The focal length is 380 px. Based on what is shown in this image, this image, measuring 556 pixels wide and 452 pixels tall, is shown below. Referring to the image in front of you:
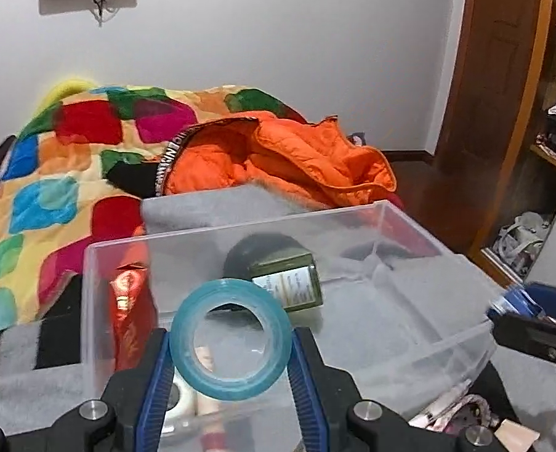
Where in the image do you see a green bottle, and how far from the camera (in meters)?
(287, 281), 0.277 meters

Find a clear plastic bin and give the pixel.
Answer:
[404,239]

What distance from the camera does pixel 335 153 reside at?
0.705 m

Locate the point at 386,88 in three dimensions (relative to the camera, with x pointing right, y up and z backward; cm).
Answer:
(67.6, 83.2, -213.2)

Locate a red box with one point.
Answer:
(131, 303)

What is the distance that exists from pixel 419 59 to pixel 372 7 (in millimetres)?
507

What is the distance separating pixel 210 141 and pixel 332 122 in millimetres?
303

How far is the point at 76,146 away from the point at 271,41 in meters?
1.323

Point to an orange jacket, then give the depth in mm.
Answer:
(294, 153), 543 mm

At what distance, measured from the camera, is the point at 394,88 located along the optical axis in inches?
85.11

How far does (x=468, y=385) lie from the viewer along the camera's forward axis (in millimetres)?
241

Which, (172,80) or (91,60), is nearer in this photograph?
(91,60)

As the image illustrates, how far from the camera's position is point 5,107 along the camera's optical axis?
1292mm

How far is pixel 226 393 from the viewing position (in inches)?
4.11

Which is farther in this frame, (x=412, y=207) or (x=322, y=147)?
(x=412, y=207)

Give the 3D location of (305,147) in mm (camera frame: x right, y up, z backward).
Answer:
(41, 117, -555)

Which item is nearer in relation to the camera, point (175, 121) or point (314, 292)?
point (314, 292)

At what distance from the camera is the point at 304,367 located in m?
0.097

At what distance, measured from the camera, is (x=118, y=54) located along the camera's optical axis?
56.17 inches

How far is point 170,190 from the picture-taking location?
537 mm

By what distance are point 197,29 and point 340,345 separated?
5.336 feet
